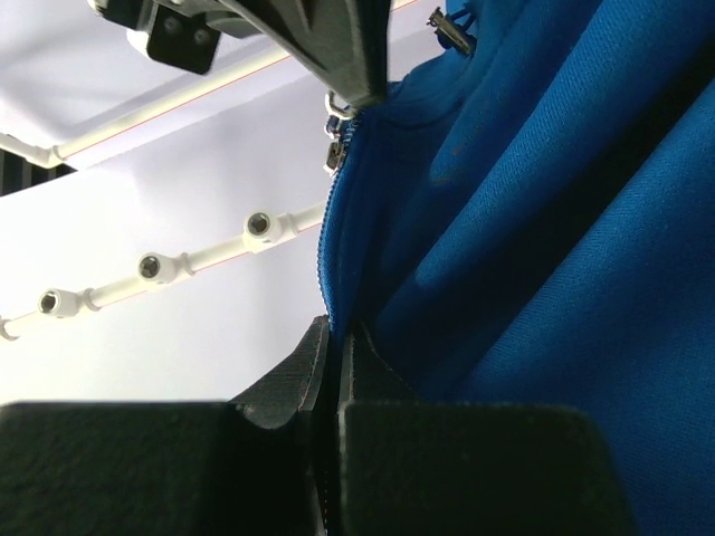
1. The point at [371, 334] or the point at [242, 111]: which one is farther away from the camera? Reply in plain English.
The point at [242, 111] is the more distant one.
2. How far does the point at [371, 334] sit from the point at [133, 389]? A rough figure will do. Reply in plain English.
Somewhere around 78 cm.
3. Work out whether the point at [408, 106] or the point at [133, 389] is the more distant one. Reply in plain English.
I think the point at [133, 389].
4. Depth-wise, how much farther is the point at [145, 223] than the point at [693, 276]? A rough figure will do. Reply in plain English.
About 76 cm.
5. How far is the point at [342, 159] from me, looking through this camera? A rough figure will do. Reply in plain English.
15 cm, roughly.
6. How far are the point at [242, 111] and the point at [342, 159] from each other? A rough figure will do. Reply in plain English.
Just about 86 cm.
